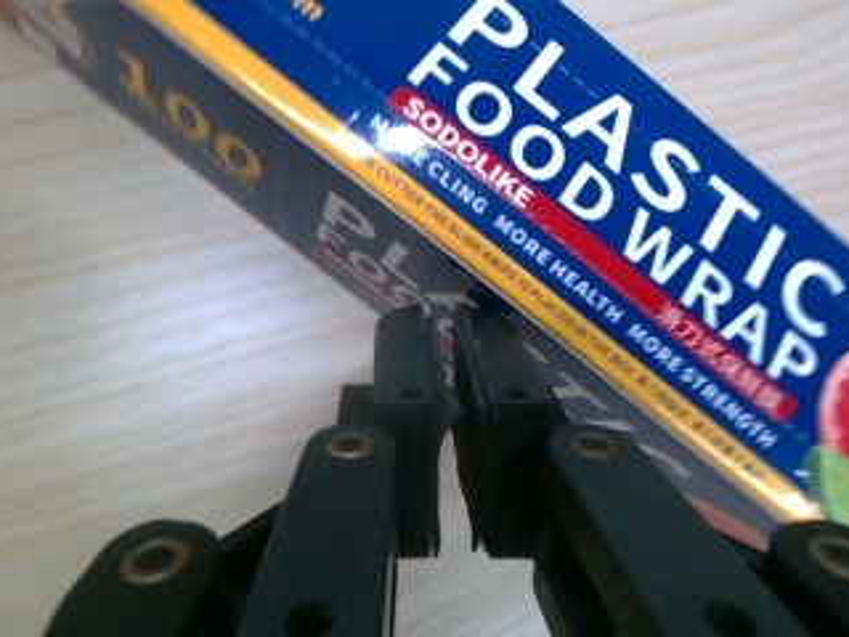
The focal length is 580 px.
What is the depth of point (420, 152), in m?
0.078
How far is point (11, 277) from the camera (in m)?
0.123
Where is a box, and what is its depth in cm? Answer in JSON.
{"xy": [468, 157], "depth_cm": 8.0}
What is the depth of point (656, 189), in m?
0.084
